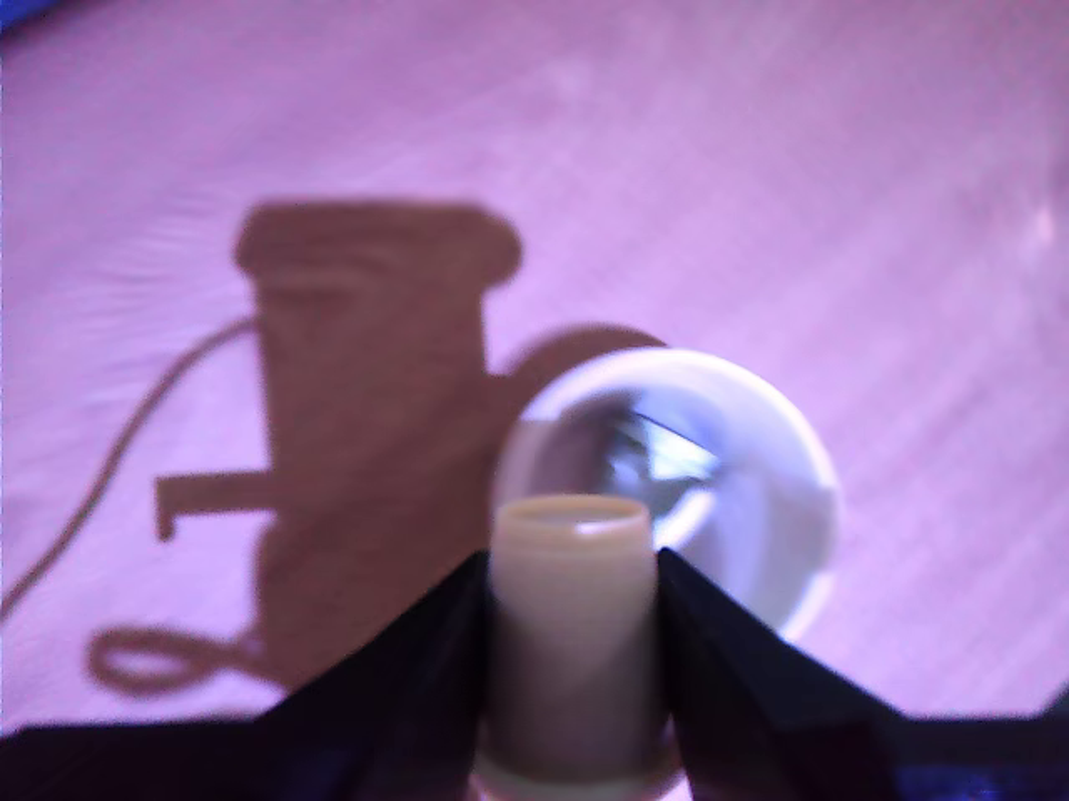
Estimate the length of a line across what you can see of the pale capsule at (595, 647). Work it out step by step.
True size ~ 2.4 cm
Edges: (490, 647), (657, 647)
Size in pixels = 657 - 490 = 167 px
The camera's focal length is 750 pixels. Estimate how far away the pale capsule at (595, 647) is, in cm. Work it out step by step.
Distance = focal length * true size / size in pixels = 750 * 2.4 / 167 = 10.8 cm
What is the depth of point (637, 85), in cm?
28.6
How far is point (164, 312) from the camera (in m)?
0.255
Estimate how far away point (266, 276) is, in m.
0.261
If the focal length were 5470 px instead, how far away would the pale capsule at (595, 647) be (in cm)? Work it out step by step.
Distance = focal length * true size / size in pixels = 5470 * 2.4 / 167 = 78.6 cm
